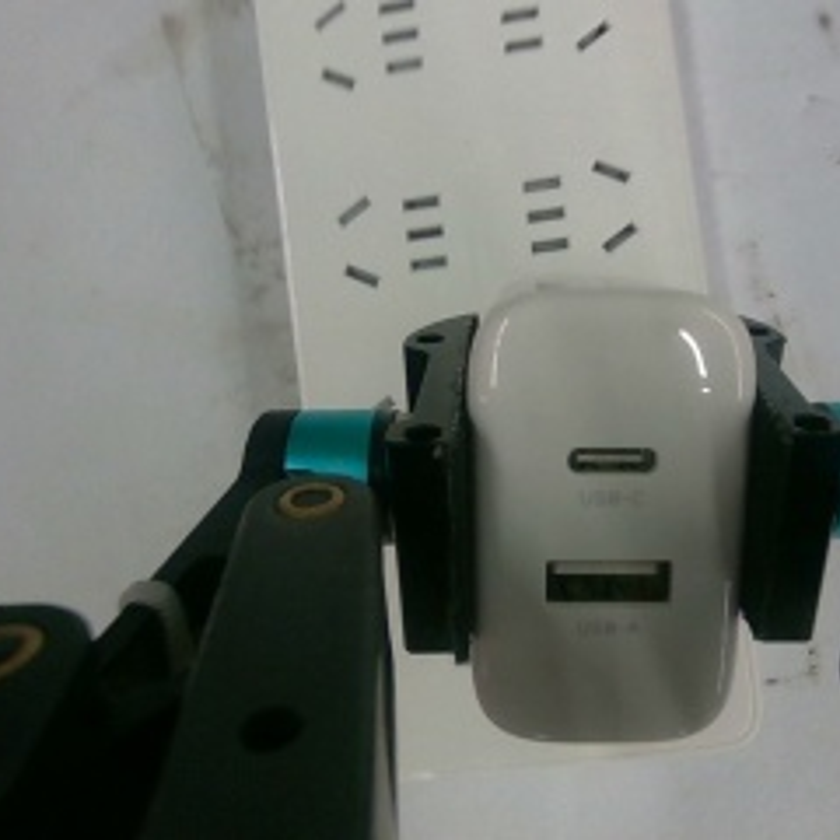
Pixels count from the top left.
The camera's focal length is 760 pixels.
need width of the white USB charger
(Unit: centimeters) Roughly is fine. around 3 centimetres
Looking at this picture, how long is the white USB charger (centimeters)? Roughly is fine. around 6 centimetres
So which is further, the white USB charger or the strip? the strip
